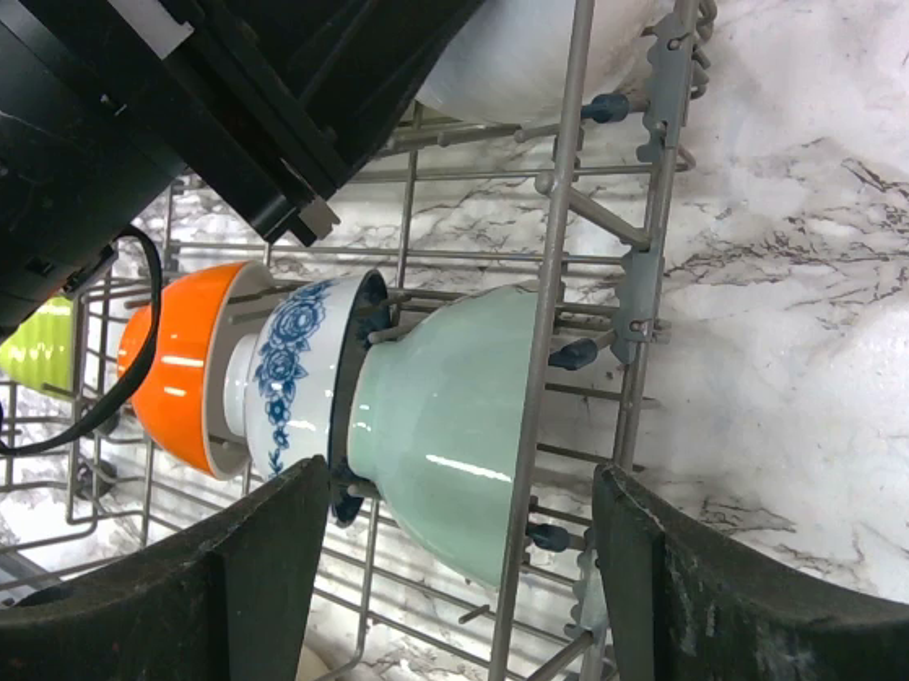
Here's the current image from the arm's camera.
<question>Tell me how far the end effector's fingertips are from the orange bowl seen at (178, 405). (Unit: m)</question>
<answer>The orange bowl seen at (178, 405) is 0.199 m away.</answer>
